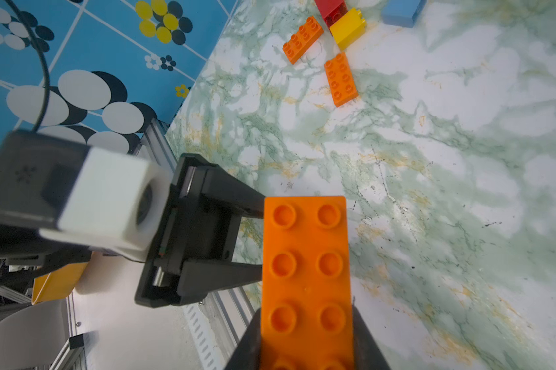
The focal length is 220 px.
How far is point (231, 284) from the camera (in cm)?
14.6
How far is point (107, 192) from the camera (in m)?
0.081
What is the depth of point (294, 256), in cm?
7.8
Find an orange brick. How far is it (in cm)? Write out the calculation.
Position in the image: (306, 301)
Edges: (262, 296), (350, 296)
Size in the image = 350 - 262 = 88 px
Real size ≈ 3.0 cm
Distance = focal length × real size / size in the image = 220 × 3.0 / 88 = 7.5 cm
